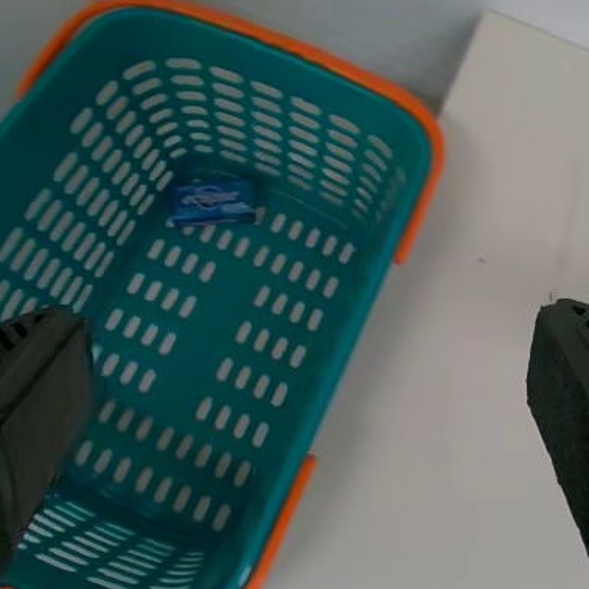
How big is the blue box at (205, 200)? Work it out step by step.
Physical span: about 8.3 cm
Edge pixels: (167, 200), (255, 200)
Span in the image = 255 - 167 = 88 px
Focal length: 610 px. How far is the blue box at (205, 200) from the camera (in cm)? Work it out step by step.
Depth = focal length * physical span / span in the image = 610 * 8.3 / 88 = 57.5 cm
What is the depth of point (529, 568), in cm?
37.9
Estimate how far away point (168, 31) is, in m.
0.442
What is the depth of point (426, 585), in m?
0.371
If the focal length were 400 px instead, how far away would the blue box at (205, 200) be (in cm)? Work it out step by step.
Depth = focal length * physical span / span in the image = 400 * 8.3 / 88 = 37.7 cm
